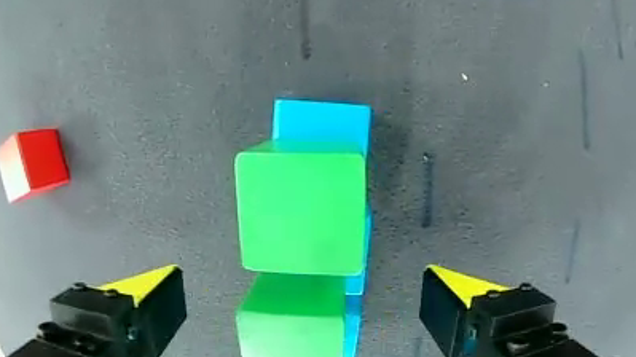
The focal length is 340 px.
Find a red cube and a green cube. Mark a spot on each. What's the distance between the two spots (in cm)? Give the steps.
Red cube: pixel (29, 156), depth ~ 12.1 cm
Green cube: pixel (298, 188), depth ~ 7.5 cm
Gap across the image ~ 13.7 cm
Depth gap = 12.1 - 7.5 = 4.6 cm
Distance = sqrt(gap across the image**2 + depth gap**2) = sqrt(13.7**2 + 4.6**2) = 14.5 cm
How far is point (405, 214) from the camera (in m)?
0.132
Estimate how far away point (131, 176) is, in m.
0.142
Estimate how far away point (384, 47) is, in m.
0.125
